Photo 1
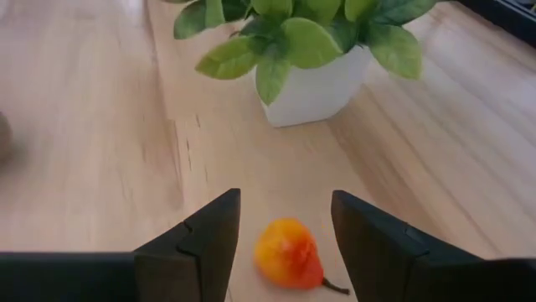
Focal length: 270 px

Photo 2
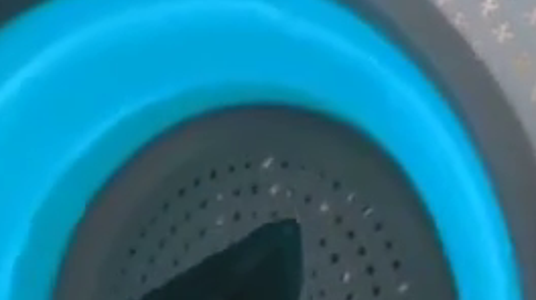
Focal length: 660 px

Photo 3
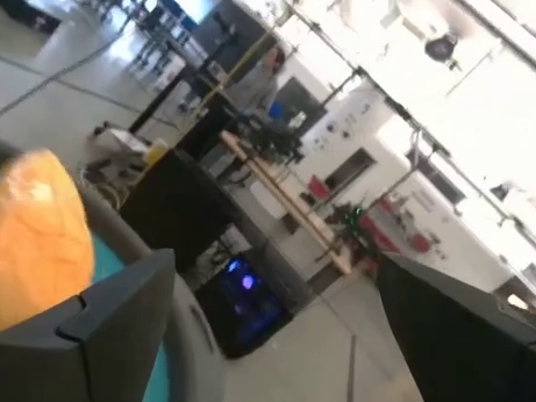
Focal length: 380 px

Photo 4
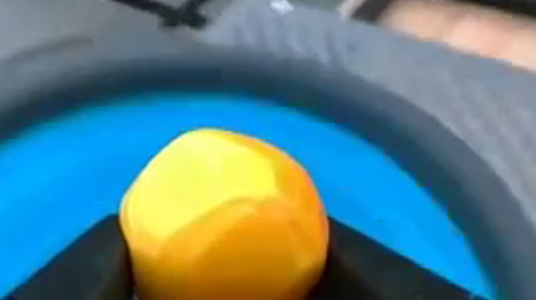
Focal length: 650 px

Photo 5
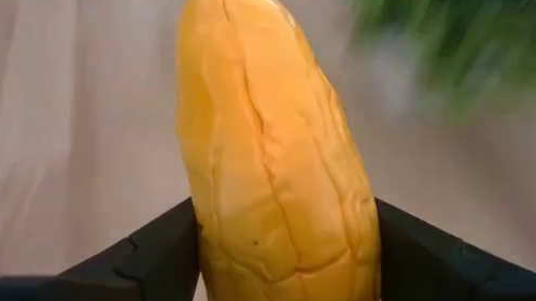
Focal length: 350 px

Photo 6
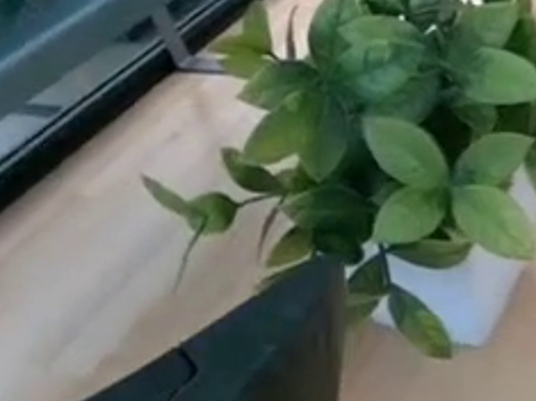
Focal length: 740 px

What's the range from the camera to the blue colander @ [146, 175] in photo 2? 0.218 m
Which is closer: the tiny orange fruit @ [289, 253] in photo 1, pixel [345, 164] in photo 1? The tiny orange fruit @ [289, 253] in photo 1
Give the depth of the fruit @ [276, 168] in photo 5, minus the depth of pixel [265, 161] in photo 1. -0.105 m
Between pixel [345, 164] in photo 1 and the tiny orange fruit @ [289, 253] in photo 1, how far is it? 0.083 m
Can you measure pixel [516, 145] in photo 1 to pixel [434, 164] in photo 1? 0.077 m
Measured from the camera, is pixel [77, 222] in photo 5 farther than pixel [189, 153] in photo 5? Yes
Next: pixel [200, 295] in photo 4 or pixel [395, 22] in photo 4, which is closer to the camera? Pixel [200, 295] in photo 4
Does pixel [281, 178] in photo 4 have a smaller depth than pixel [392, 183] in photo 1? Yes
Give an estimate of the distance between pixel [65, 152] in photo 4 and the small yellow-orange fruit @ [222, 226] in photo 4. 0.145 m
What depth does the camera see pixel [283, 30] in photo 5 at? 0.088 m
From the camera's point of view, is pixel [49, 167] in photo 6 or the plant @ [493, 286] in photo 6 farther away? Pixel [49, 167] in photo 6
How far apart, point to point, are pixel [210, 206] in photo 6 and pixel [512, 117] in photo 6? 0.105 m
